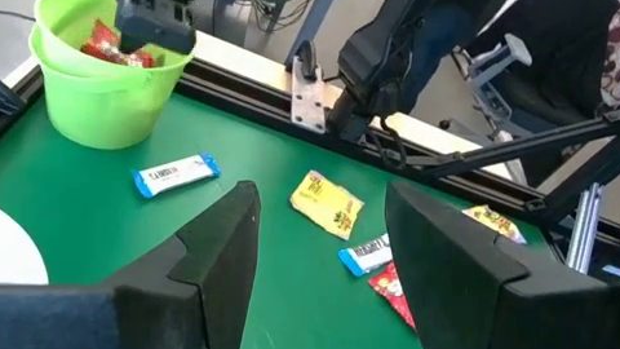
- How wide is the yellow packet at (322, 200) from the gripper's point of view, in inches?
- It measures about 3.0 in.
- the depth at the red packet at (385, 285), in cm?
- The camera is 43.3 cm from the red packet at (385, 285).
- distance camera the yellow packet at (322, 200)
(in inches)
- 19.4 in or so.
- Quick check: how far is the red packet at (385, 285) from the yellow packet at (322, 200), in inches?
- 4.5 in or so.
